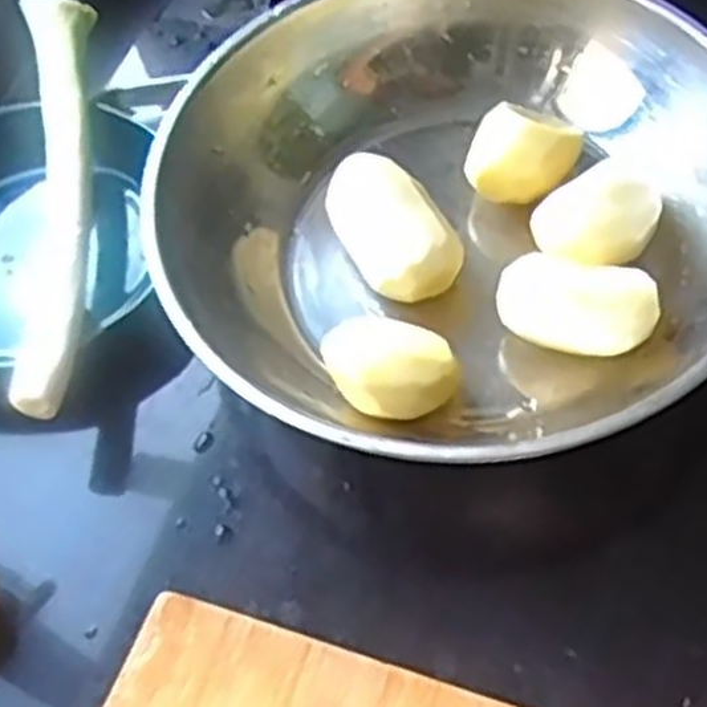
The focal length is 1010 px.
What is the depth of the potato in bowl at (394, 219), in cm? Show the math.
Endpoints: (343, 159), (442, 294)
Actual size ~ 8.8 cm
Size in pixels = sqrt((442 - 343)**2 + (294 - 159)**2) = 167 px
Depth = focal length * actual size / size in pixels = 1010 * 8.8 / 167 = 53.2 cm
